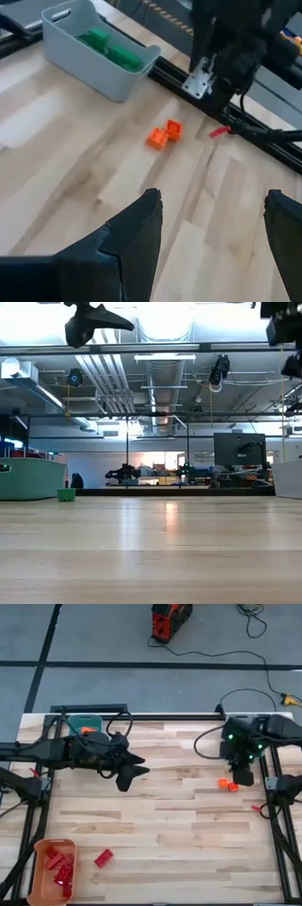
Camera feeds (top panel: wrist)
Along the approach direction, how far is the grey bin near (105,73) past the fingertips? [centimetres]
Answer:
Approximately 40.3 centimetres.
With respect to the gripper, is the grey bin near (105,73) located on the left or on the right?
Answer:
Left.
